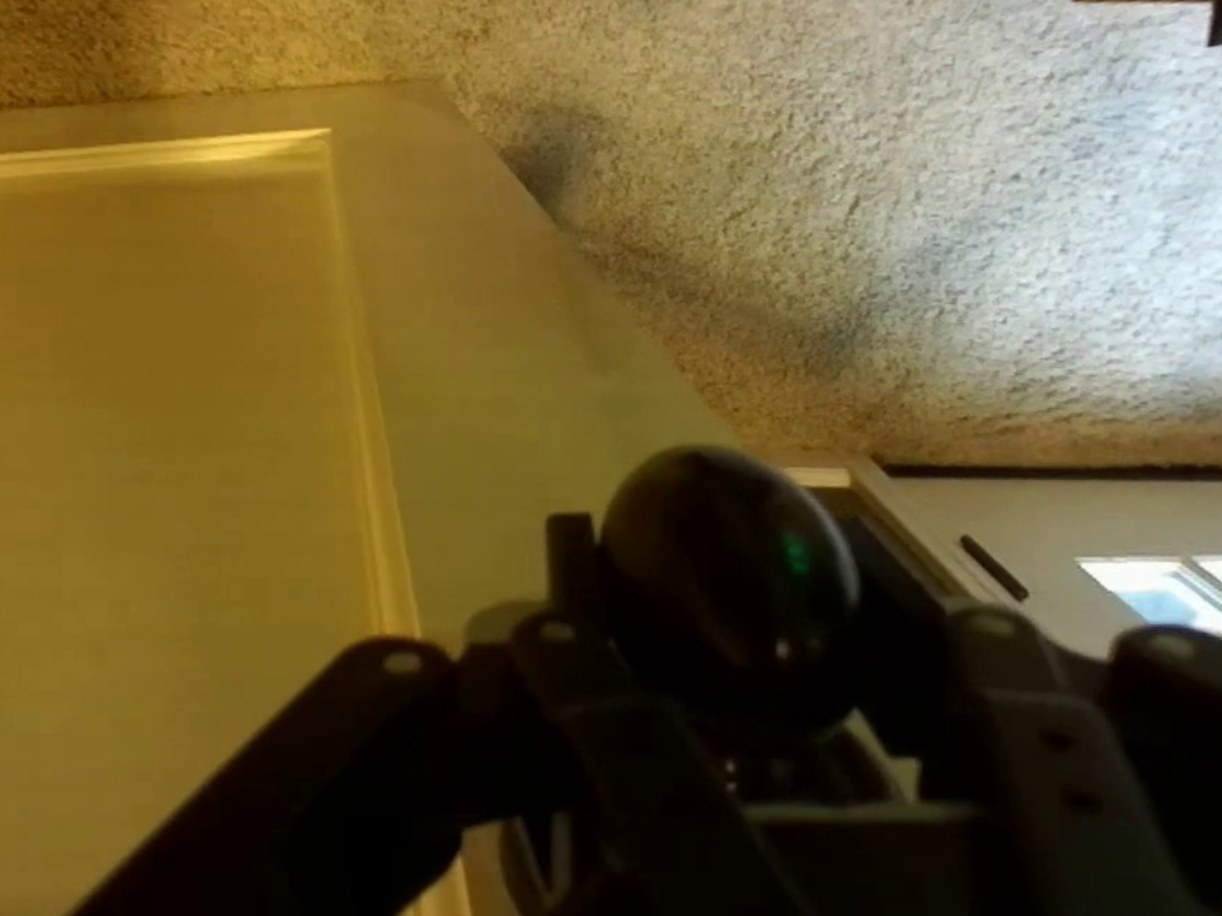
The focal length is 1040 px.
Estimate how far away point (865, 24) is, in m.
1.02
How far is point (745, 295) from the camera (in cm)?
113.4
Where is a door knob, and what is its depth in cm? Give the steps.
Pixel: (721, 554)
Opposite edges: (601, 548), (856, 617)
Apparent span = √((856 - 601)² + (617 - 548)²) = 264 px
Real span ≈ 3.6 cm
Depth = focal length × real span / apparent span = 1040 × 3.6 / 264 = 14.2 cm
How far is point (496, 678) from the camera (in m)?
0.12
